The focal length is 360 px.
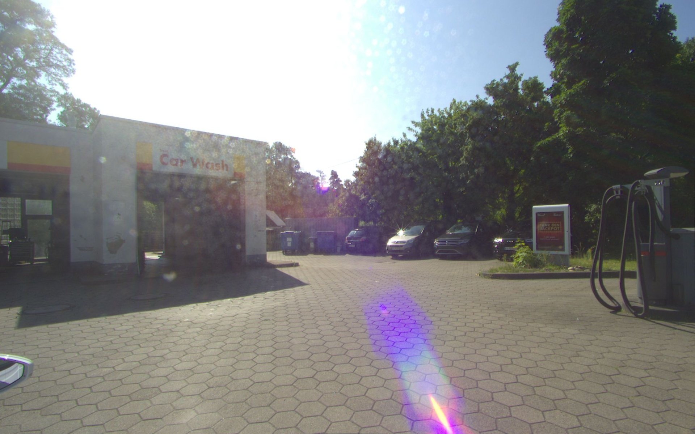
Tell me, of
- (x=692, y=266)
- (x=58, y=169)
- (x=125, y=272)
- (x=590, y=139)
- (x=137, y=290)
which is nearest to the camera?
(x=692, y=266)

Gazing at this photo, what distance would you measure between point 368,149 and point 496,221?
945cm

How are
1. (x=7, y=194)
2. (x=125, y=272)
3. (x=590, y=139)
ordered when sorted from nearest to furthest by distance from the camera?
1. (x=125, y=272)
2. (x=590, y=139)
3. (x=7, y=194)

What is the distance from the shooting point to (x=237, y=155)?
12.8m

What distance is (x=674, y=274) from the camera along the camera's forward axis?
5287 mm

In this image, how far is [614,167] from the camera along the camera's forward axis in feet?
41.6

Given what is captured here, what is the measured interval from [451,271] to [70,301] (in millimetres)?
9767

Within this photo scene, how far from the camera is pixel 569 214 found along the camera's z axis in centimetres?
1014

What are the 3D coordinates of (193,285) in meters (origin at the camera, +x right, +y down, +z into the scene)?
(-3.76, 1.46, 8.68)

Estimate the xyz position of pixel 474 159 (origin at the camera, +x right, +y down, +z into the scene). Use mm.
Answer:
(6280, -3056, 17587)

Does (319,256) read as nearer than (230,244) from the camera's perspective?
No

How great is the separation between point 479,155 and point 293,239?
37.9 feet

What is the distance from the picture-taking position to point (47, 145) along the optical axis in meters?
10.9

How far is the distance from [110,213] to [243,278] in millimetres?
4370

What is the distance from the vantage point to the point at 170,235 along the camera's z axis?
69.9 ft

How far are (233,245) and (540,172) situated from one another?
1299cm

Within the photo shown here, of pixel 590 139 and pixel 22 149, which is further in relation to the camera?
pixel 590 139

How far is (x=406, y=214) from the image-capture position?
1026 inches

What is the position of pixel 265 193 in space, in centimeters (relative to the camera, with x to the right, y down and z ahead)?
(-315, -110, 1355)

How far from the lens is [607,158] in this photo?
12737mm

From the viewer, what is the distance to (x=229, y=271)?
37.8 ft

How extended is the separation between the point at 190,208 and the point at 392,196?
11.8m

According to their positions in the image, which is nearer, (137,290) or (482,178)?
(137,290)
